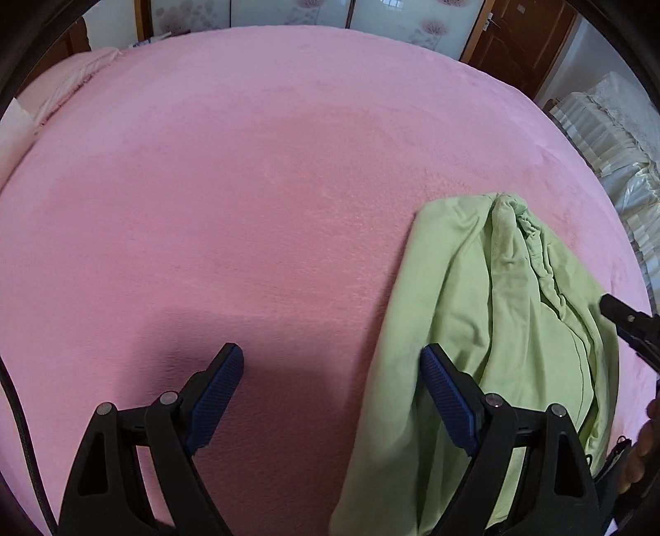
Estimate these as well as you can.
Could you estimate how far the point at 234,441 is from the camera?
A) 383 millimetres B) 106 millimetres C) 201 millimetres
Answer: B
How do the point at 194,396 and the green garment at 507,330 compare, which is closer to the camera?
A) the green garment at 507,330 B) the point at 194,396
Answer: B
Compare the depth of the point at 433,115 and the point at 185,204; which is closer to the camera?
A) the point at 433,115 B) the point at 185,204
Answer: B
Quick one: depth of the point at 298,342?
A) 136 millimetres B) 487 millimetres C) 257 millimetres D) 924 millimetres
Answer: A
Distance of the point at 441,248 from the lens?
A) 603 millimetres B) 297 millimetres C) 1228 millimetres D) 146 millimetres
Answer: D
